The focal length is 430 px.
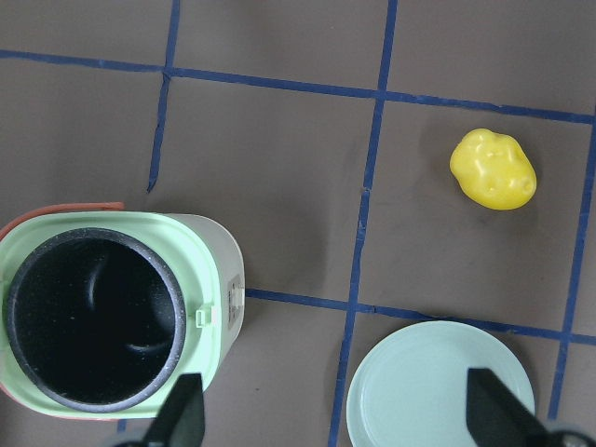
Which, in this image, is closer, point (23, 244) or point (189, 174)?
point (23, 244)

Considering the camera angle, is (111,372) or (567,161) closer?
(111,372)

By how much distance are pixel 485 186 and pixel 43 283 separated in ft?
1.369

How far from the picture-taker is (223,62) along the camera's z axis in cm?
49.1

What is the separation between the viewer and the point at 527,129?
18.66 inches

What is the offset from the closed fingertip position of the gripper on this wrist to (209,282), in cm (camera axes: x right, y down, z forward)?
(-8.3, -1.3, 16.7)

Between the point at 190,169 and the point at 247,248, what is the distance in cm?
11.1

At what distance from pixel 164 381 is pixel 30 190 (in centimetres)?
32.5

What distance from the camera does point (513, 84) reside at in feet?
1.554

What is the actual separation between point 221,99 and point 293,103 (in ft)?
0.274

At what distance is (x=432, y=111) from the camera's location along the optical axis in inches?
18.87

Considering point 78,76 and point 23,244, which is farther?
point 78,76

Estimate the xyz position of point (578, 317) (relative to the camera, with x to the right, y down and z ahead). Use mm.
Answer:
(307, 108, 478)

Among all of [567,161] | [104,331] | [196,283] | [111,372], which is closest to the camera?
[196,283]

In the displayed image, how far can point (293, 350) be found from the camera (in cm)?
49.6

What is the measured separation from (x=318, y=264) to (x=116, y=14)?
0.371 m

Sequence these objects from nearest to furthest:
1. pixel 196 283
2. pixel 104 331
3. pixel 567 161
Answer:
pixel 196 283, pixel 104 331, pixel 567 161

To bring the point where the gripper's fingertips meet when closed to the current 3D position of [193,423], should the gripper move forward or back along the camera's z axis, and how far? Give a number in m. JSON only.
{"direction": "back", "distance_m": 0.027}

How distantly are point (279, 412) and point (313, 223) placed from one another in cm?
22.2

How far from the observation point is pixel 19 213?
1.661 feet

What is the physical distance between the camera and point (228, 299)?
36.4 centimetres

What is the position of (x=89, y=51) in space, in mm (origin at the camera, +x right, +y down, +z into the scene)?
(-248, -196, 498)

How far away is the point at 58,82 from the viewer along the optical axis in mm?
501

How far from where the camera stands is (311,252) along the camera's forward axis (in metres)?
0.492

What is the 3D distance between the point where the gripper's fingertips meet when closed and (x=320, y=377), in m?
0.357

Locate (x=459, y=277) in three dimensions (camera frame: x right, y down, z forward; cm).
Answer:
(17.5, 6.3, 48.3)

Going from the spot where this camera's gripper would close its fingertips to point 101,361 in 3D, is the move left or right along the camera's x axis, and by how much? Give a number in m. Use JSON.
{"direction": "left", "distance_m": 0.196}
